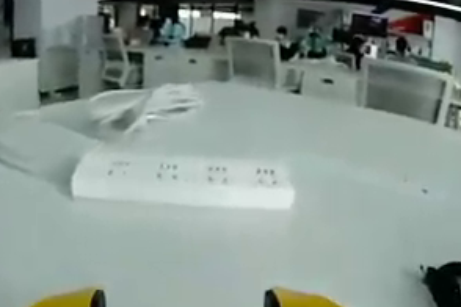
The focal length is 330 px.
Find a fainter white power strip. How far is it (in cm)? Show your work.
Location: (119, 176)
Edge pixels: (74, 172), (292, 187)
Size in the image = √((292 − 74)² + (187 − 172)²) = 219 px
Actual size ≈ 19.8 cm
Depth = focal length × actual size / size in the image = 330 × 19.8 / 219 = 29.8 cm
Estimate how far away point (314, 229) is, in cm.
25.9
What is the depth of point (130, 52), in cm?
306.4
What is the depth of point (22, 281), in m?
0.178
